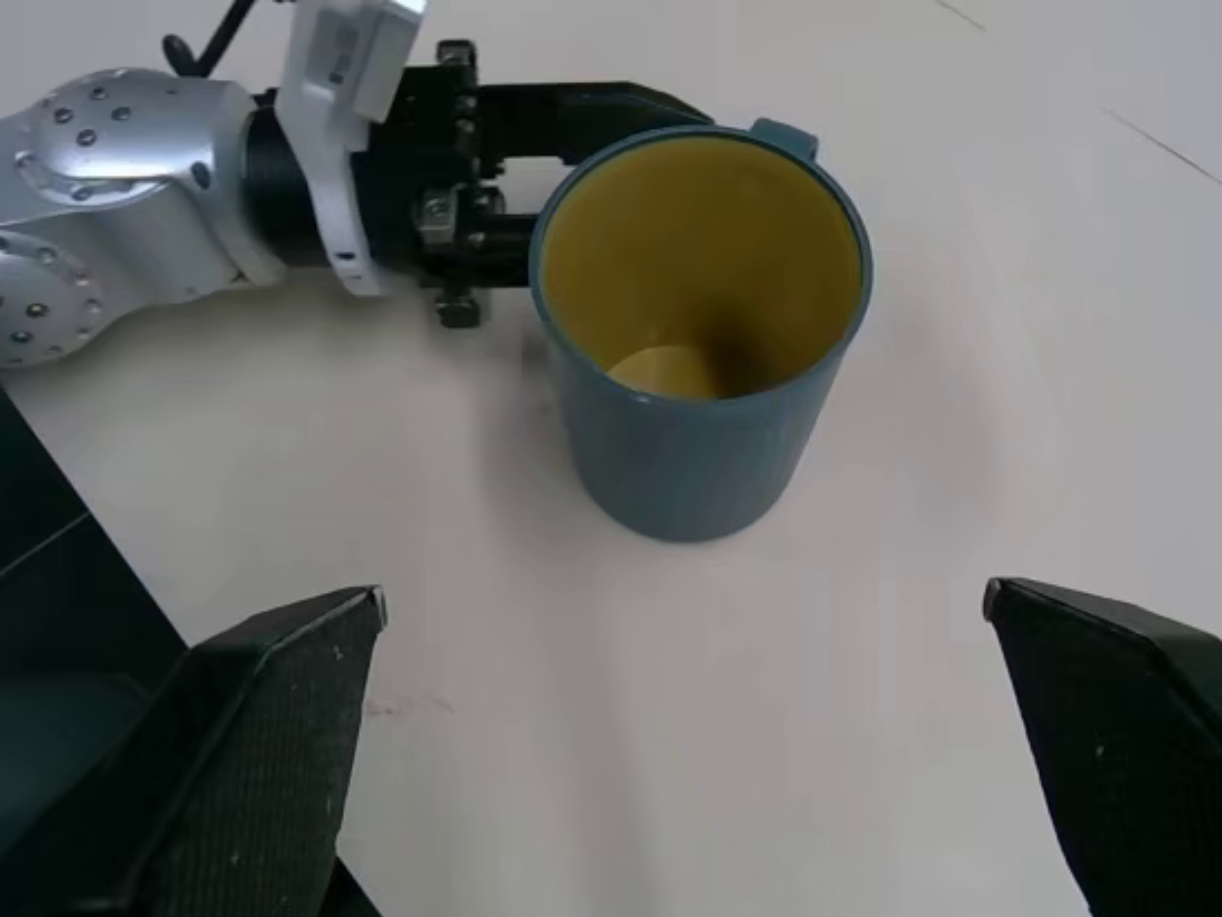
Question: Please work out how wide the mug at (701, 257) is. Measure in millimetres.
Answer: ~74mm

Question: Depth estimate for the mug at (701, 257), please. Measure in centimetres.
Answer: ~24.7cm

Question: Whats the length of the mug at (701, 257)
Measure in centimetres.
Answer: ~10.8cm

